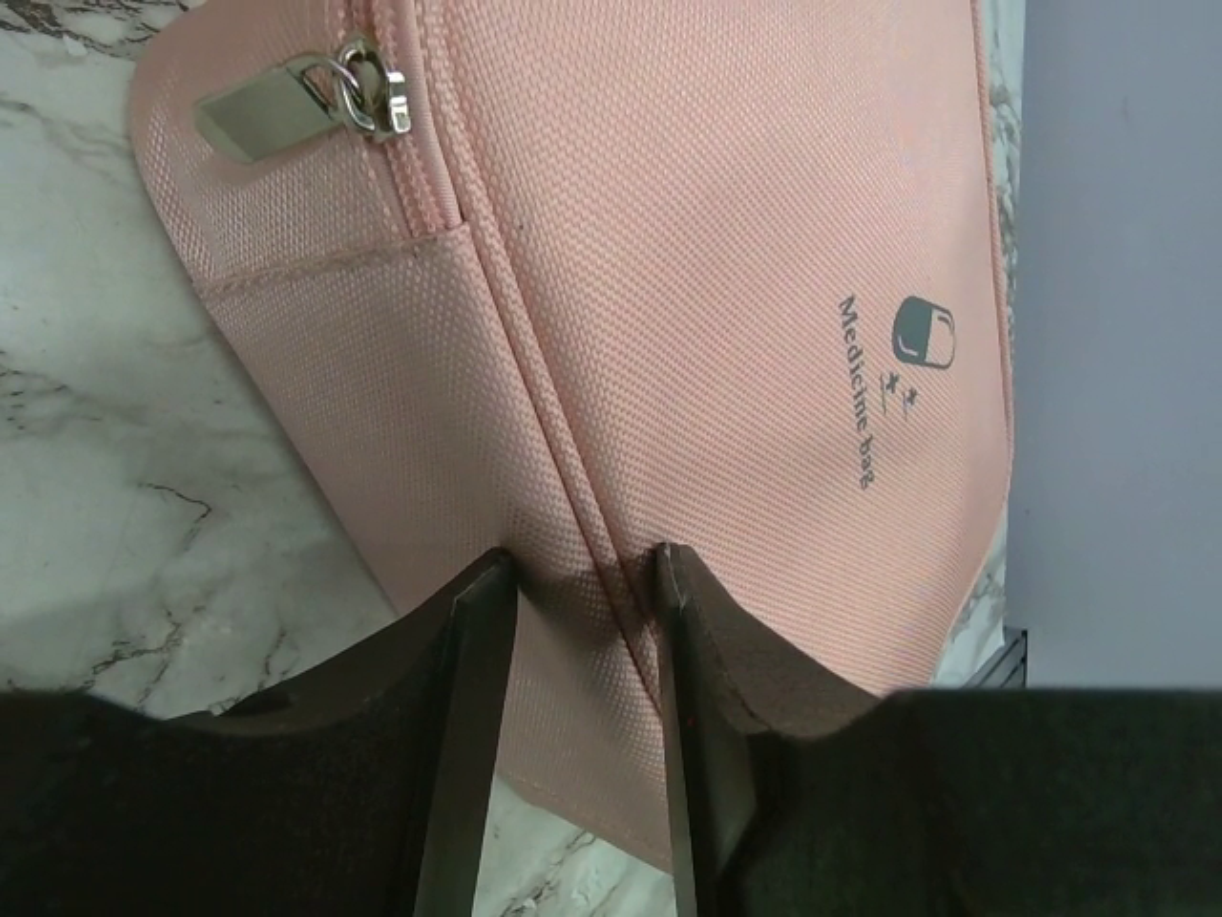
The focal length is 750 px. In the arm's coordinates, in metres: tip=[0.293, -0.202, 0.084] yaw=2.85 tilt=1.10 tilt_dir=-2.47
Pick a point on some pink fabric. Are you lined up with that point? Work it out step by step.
Pink fabric: pixel (707, 199)
Going straight down, the gripper lands at: (581, 561)
Error right in the image ~ 0.017 m
Error up in the image ~ 0.071 m
Image right, in the arm's axes = (cos(yaw), sin(yaw)) = (cos(2.85), sin(2.85)) = (-0.958, 0.287)
Image up, in the arm's axes = (-sin(yaw), cos(yaw)) = (-0.287, -0.958)
Move = error right * image right + error up * image up = 0.017 * (-0.958, 0.287) + 0.071 * (-0.287, -0.958) = (-0.037, -0.063) m
Goal = tip + move = (0.293, -0.202) + (-0.037, -0.063) = (0.256, -0.265) m
Distance to move = sqrt((-0.037)**2 + (-0.063)**2) = 0.073 m
Lined up (within 0.02 m)? 0.073 >= 0.02, so no
